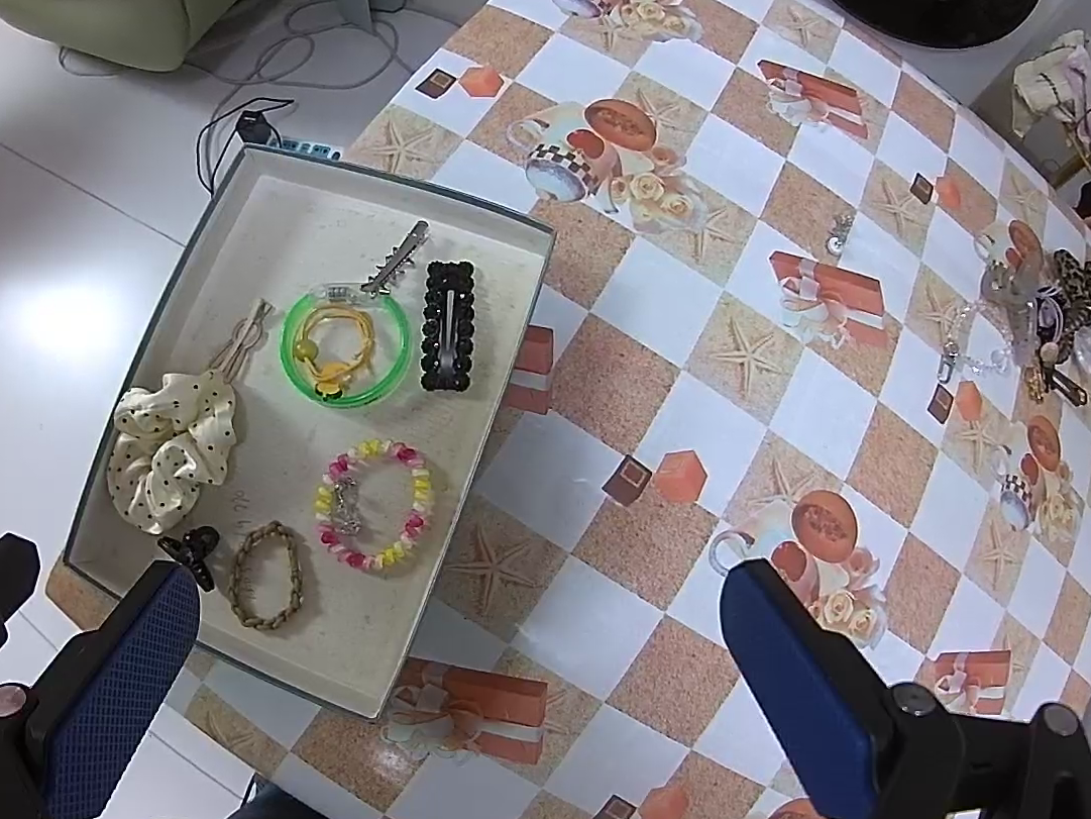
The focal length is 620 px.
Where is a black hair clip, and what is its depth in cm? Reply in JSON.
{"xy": [450, 325], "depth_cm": 35.5}
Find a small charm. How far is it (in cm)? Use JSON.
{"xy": [839, 234], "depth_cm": 37.0}
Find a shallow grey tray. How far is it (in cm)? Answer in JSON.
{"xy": [233, 187], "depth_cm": 37.0}
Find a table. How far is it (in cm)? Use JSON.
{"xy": [677, 409], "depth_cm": 35.0}
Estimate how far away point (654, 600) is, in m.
0.33
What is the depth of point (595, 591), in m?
0.33
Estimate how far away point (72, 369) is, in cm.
96.7
